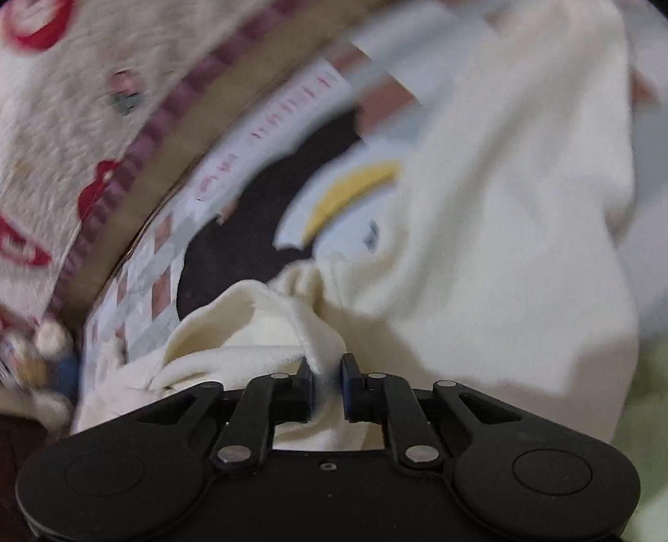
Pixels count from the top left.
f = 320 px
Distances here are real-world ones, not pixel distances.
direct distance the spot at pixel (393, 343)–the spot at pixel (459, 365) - 3.7 centimeters
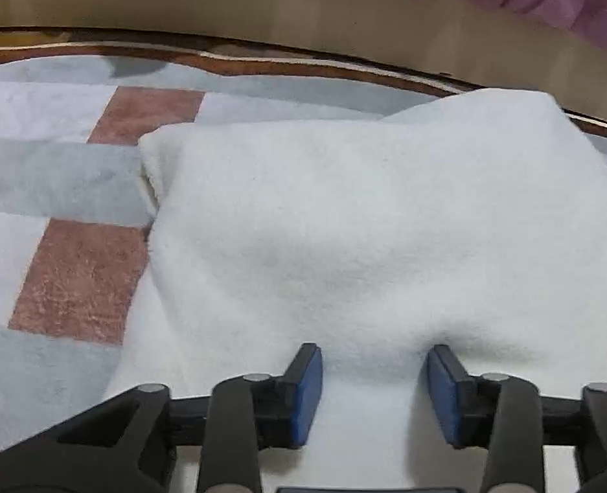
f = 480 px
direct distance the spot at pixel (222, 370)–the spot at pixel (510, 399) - 8.6 centimeters
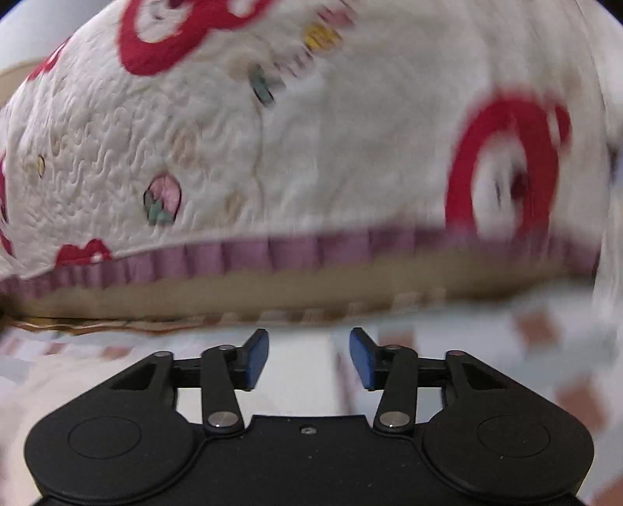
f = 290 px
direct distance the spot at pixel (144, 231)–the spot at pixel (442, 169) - 36.4 centimeters
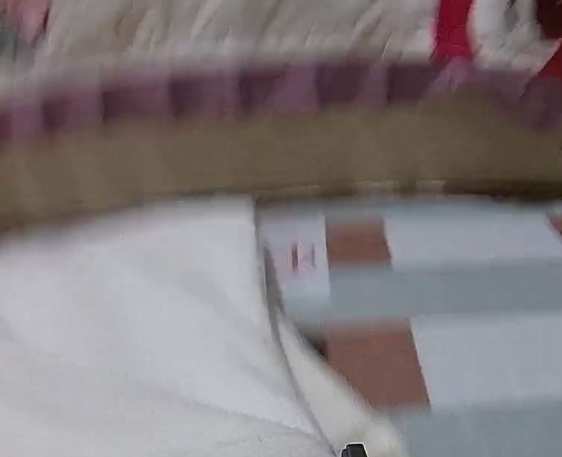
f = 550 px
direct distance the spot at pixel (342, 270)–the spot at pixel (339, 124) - 11.8 centimeters
